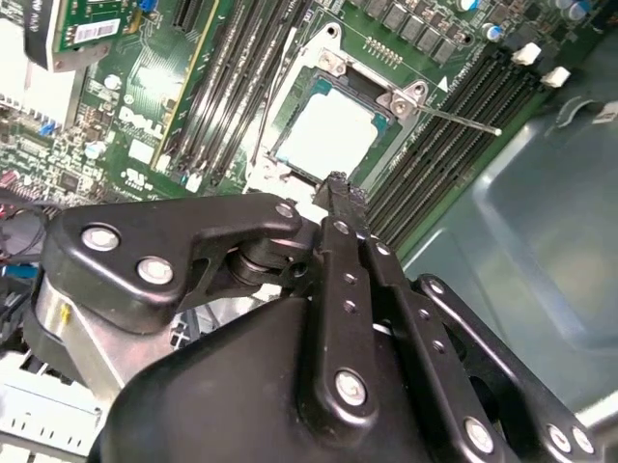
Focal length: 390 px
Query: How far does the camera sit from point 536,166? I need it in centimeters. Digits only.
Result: 20.0
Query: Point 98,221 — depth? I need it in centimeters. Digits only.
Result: 7.3
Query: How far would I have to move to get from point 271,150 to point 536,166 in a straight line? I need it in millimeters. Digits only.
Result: 144
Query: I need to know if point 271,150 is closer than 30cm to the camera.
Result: Yes
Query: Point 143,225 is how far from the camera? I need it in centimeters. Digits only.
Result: 7.8
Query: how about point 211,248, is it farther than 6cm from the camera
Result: Yes
